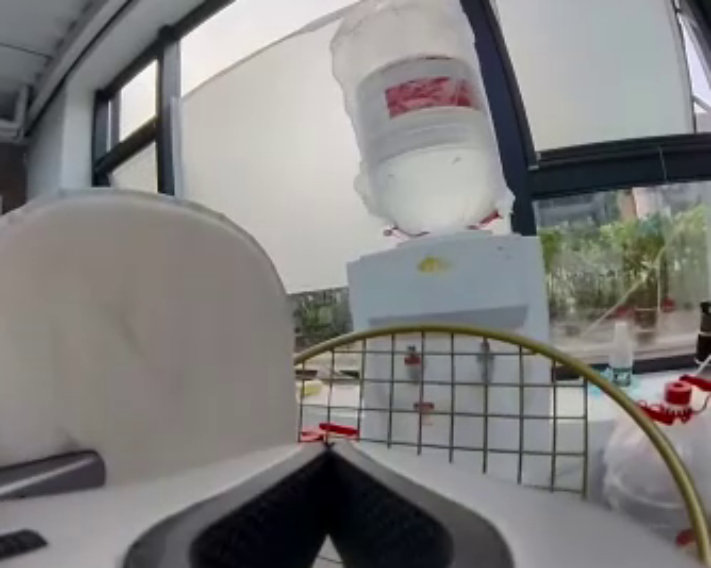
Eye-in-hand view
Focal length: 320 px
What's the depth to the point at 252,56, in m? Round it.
1.37 m
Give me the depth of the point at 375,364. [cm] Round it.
40 cm
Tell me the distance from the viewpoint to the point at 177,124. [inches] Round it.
64 in
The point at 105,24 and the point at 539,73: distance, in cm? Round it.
251 cm
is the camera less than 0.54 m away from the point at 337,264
nope
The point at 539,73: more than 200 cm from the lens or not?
nope
